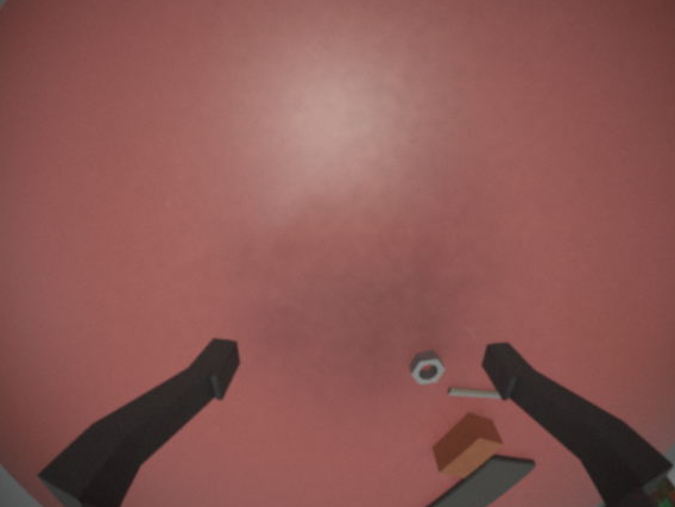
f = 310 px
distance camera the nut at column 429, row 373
19.1 cm

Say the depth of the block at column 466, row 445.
18.6 cm

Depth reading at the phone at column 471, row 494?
23.7 cm

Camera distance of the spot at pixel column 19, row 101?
14.2 cm

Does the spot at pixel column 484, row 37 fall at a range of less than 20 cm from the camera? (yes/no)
Yes

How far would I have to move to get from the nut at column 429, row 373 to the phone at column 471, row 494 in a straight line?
19.1 cm

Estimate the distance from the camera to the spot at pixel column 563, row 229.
16.5 cm

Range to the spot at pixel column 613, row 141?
14.5 cm

